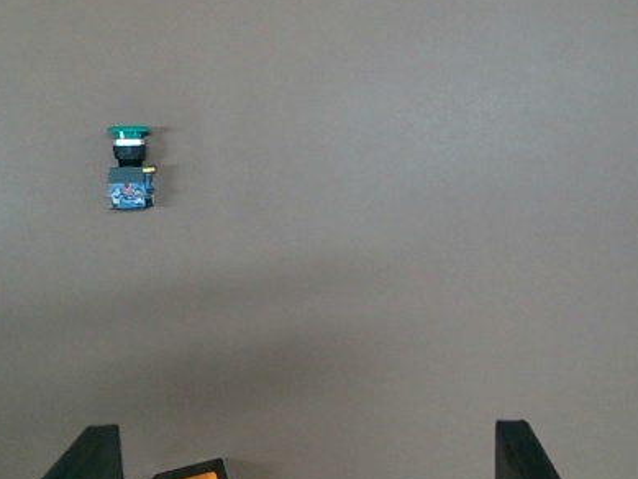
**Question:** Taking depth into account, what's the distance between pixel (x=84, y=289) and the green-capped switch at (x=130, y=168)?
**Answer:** ~13.6 centimeters

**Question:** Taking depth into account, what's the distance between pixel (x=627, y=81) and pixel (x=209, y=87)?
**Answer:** ~40.4 centimeters

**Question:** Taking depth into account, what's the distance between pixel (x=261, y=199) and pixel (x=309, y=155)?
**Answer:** ~6.3 centimeters

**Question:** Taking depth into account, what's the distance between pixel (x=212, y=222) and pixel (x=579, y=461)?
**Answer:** ~43.2 centimeters

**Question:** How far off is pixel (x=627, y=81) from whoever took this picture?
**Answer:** I'd say 58.7 centimeters.

